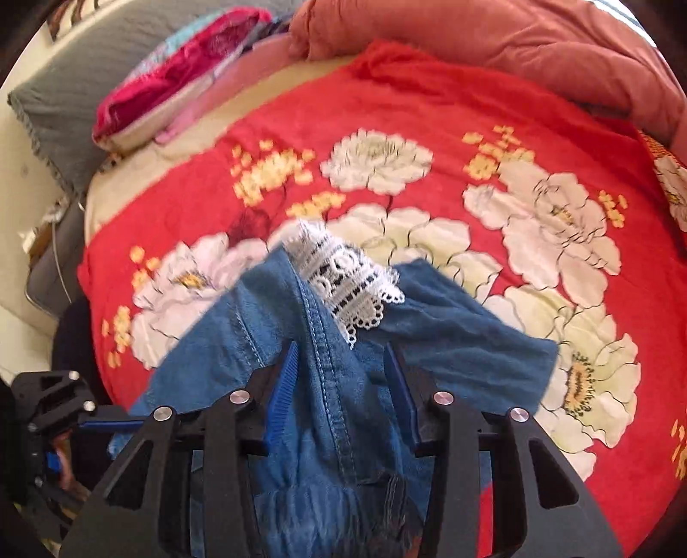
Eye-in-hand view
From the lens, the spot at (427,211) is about twenty centimetres away.
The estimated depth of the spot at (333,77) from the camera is thirty-nine centimetres.
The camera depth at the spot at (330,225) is twenty-one centimetres.
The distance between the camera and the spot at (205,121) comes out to forty-seven centimetres.
